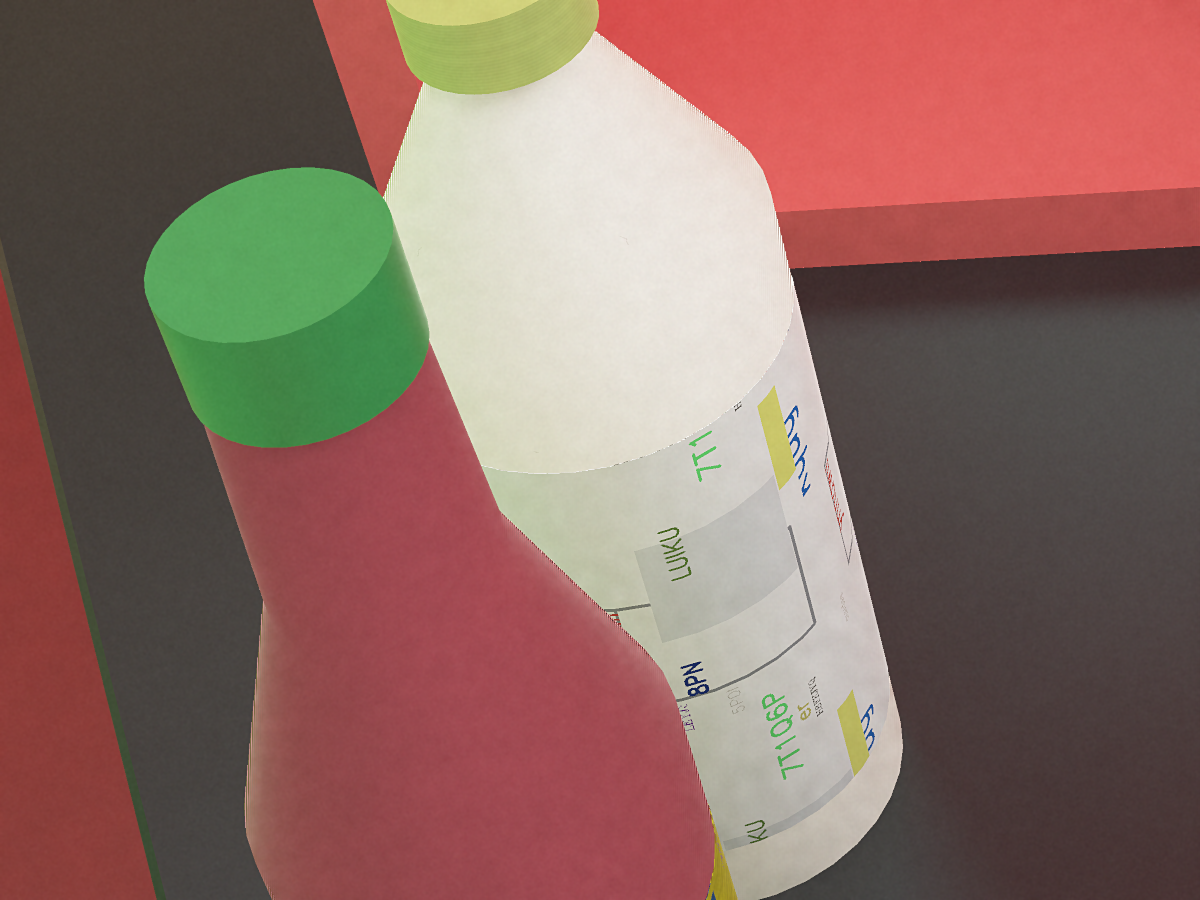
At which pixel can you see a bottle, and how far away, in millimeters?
(650,404), 560 millimeters

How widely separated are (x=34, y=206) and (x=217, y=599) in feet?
0.467

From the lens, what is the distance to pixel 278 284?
423 millimetres

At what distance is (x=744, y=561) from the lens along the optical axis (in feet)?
1.934

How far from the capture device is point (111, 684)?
714 mm

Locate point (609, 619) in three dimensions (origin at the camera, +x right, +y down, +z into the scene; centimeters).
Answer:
(0.1, 2.2, 48.6)

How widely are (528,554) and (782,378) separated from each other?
12.2cm

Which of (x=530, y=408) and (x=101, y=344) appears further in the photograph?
(x=101, y=344)

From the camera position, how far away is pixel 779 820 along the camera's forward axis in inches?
24.79

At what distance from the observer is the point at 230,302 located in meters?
0.422

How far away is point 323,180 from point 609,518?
0.150 metres

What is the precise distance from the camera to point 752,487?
1.910ft

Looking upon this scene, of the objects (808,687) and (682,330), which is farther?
(808,687)

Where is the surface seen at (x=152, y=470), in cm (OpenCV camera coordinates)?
(-9.2, 0.4, 75.5)

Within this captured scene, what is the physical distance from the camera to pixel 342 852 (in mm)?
468

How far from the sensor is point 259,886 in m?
0.669

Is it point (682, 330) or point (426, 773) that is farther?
point (682, 330)

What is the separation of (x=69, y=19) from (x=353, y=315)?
47.5 cm
